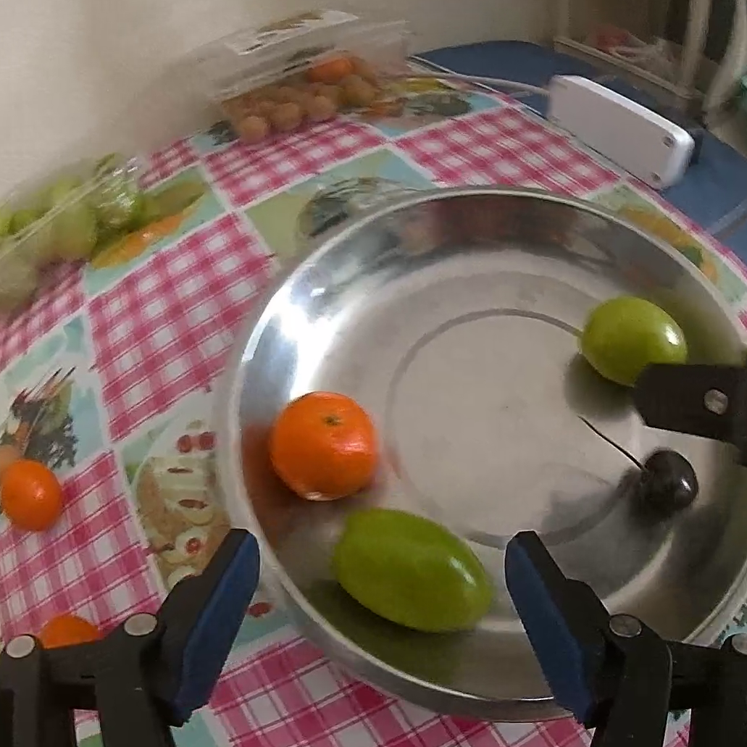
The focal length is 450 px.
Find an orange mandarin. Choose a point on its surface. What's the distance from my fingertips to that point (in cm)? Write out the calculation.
Where the fingertips would meet: at (377, 533), depth ≈ 13.1 cm
Orange mandarin: at (324, 444), depth ≈ 15.2 cm
Forward = object depth − fingertip depth = 15.2 − 13.1 = 2.1 cm
Right of the fingertips ≈ -1.8 cm
Down from the fingertips ≈ -2.5 cm
Distance = √(forward² + right² + down²) = √(2.1² + (-1.8)² + (-2.5)²) = 3.7 cm
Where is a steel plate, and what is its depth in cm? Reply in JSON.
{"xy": [516, 256], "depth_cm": 21.6}
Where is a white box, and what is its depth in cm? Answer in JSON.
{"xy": [624, 125], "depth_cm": 23.3}
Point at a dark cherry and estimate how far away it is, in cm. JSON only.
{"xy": [669, 478], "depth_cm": 14.2}
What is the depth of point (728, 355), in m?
0.156
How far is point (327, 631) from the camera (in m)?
0.125
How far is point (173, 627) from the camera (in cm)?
7.2
